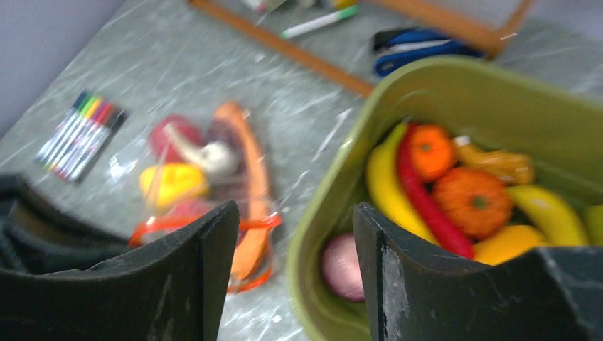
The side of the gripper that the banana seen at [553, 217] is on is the right.
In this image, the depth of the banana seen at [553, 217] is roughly 32.2 centimeters.
